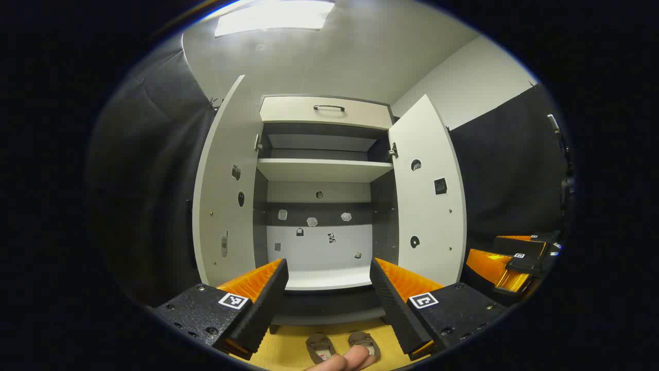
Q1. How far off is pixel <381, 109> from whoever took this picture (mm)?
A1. Depth: 589 millimeters.

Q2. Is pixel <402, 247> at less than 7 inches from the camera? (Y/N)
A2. N

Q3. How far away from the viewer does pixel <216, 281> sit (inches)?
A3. Close to 7.1 inches.

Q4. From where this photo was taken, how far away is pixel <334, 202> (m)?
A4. 0.750 meters.

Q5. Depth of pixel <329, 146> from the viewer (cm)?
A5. Estimated at 73.0 centimeters.

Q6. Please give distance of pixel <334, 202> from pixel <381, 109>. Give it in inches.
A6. 20.2 inches or so.

